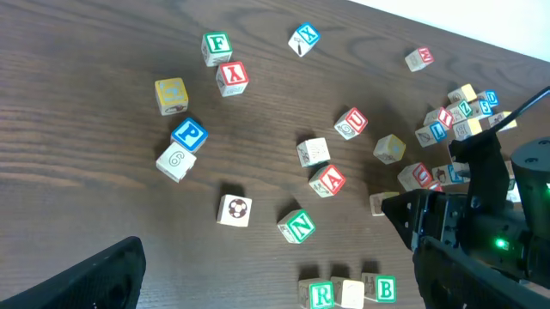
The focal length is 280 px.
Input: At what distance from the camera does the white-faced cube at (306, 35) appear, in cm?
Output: 40.6 cm
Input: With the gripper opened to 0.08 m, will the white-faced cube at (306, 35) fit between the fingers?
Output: yes
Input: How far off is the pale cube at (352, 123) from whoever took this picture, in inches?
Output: 15.5 in
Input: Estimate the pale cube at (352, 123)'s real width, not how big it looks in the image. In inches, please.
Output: 1.6 in
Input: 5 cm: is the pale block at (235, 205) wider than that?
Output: no
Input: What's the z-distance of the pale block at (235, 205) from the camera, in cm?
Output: 30.4 cm
